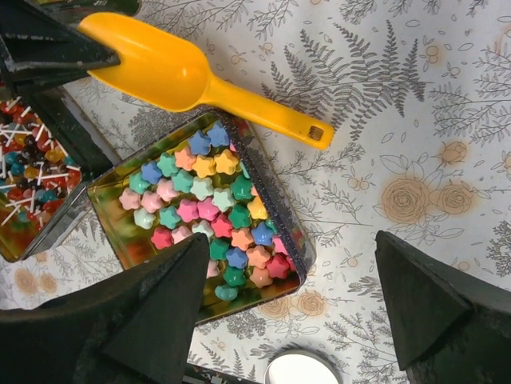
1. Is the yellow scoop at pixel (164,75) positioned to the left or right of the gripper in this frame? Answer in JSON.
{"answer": "left"}
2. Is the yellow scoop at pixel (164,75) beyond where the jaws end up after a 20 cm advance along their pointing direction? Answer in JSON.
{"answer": false}
